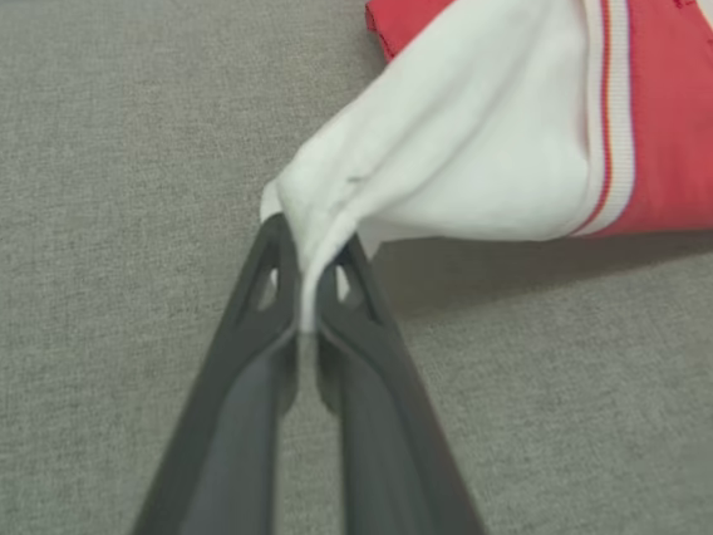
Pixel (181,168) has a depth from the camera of 8.7 inches.
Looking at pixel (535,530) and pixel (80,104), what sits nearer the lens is pixel (535,530).
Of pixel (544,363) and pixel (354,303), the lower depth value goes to pixel (354,303).
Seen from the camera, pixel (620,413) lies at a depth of 7.5 inches.
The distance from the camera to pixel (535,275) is 8.3 inches.
